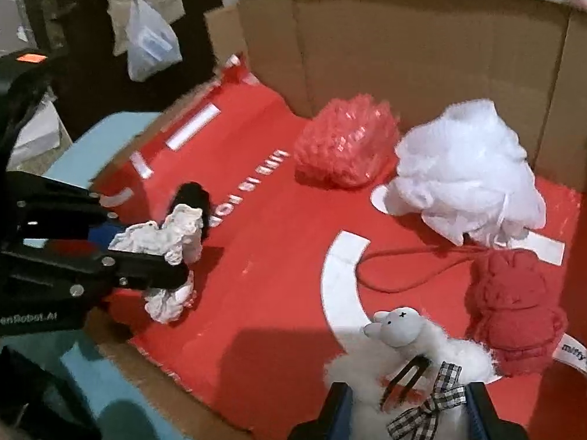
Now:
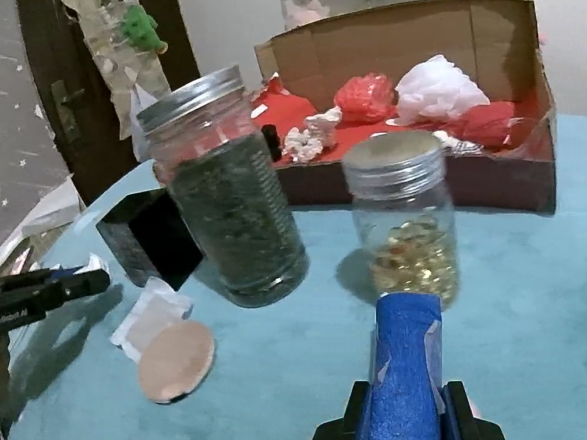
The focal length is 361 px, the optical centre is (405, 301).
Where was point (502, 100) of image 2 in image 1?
[564, 184]
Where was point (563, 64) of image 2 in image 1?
out of view
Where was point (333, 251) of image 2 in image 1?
out of view
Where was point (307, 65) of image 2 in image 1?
[283, 47]
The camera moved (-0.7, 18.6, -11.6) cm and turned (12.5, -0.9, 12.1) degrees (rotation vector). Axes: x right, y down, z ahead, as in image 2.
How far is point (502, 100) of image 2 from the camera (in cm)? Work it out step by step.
In image 1: (564, 184)
Lens distortion: too large to triangulate
Depth ≈ 37.8 cm
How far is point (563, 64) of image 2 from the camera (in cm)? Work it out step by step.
In image 1: out of view, so can't triangulate
Depth ≈ 93.3 cm
